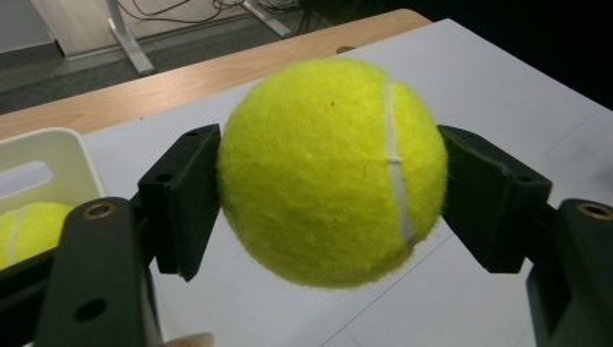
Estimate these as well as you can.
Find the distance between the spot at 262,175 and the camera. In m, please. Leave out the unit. 0.066
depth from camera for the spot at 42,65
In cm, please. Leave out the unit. 142.0
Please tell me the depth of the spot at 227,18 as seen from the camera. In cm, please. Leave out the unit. 192.1
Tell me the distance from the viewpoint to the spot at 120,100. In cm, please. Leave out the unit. 40.2
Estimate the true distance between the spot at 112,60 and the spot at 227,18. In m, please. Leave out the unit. 0.736
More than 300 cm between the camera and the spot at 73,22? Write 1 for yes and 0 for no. 0
